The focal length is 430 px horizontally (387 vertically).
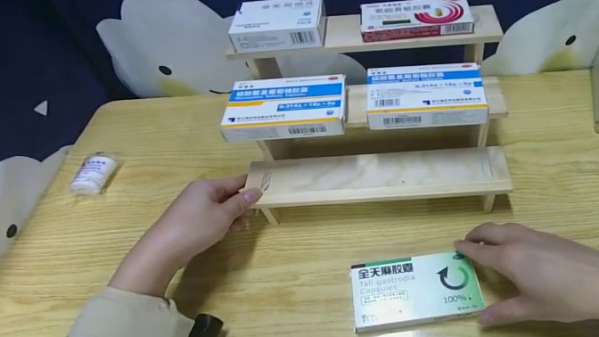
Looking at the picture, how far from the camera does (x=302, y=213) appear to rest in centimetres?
52.0

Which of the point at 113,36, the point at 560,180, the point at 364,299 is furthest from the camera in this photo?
the point at 113,36

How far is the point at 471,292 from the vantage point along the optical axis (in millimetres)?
391

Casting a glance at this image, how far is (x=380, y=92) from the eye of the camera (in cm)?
43.5

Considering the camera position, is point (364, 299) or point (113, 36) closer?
point (364, 299)

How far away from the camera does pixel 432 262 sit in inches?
16.47

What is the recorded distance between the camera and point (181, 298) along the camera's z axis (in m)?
0.494

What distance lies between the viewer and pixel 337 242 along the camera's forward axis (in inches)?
19.16

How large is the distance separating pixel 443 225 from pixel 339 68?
310 mm

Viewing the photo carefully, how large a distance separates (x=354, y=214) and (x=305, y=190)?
0.067 meters

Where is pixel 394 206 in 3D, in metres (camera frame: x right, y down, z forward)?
(0.110, 0.049, 0.486)

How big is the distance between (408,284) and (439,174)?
13.5 cm

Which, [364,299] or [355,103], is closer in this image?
[364,299]

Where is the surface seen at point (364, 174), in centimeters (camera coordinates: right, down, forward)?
(7.3, 0.7, 47.8)

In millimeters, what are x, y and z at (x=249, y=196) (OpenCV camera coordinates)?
(-52, 33, 485)

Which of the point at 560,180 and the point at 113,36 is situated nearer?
the point at 560,180

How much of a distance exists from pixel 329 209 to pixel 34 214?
0.379 metres

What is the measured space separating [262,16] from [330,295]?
0.333 meters

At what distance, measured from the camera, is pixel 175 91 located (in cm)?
71.8

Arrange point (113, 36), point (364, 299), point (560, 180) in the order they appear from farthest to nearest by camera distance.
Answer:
point (113, 36) > point (560, 180) > point (364, 299)

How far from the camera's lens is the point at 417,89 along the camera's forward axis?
1.405 ft

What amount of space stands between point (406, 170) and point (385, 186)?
33mm

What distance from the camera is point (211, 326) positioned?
429mm
